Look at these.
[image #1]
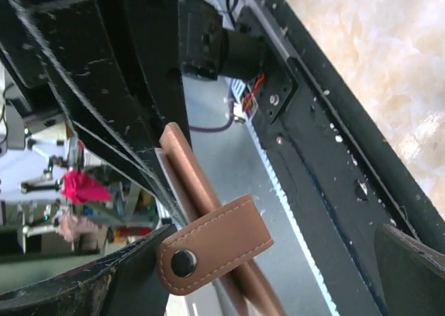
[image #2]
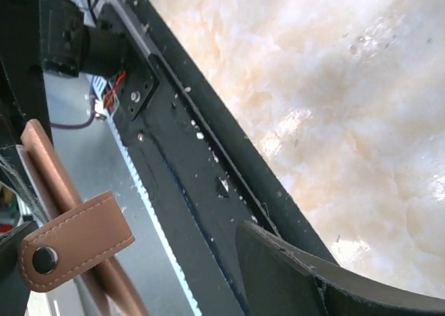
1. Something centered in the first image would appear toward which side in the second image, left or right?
left
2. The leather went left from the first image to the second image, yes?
yes
